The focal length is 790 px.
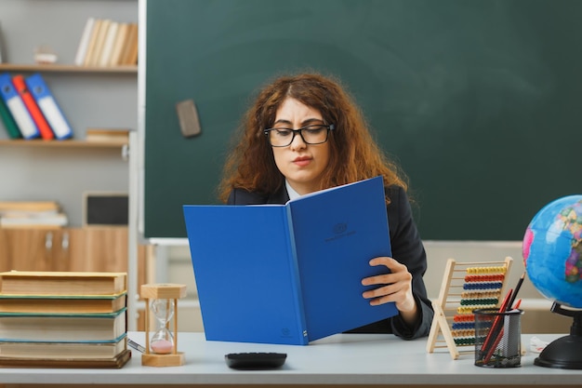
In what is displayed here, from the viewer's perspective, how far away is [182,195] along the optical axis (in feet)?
11.5

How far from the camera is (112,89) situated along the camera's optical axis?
484 cm

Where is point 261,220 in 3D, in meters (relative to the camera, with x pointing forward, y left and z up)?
(1.63, 0.06, -0.06)

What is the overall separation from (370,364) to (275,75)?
220cm

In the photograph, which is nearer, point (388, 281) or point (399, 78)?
point (388, 281)

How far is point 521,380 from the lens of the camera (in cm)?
141

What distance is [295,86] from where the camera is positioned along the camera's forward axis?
2412 mm

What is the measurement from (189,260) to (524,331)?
5.42ft

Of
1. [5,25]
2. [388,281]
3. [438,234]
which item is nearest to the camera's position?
[388,281]

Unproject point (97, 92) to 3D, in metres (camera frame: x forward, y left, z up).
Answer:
(4.84, 1.19, 0.62)

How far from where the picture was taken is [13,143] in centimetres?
457

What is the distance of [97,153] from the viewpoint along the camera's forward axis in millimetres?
4859

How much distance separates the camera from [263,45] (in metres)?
3.53

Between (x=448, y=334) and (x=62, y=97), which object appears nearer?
(x=448, y=334)

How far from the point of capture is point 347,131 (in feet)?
7.92

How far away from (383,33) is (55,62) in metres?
2.21

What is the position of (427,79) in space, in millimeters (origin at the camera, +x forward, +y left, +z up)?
(3529, -611, 513)

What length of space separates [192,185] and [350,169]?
4.22ft

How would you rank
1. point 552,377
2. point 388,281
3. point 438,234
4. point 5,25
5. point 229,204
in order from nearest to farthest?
point 552,377 → point 388,281 → point 229,204 → point 438,234 → point 5,25

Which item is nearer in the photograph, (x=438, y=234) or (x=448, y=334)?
(x=448, y=334)

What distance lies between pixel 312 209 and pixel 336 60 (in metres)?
1.99

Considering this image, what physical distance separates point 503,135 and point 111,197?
221 cm

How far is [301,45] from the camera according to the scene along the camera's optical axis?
353cm
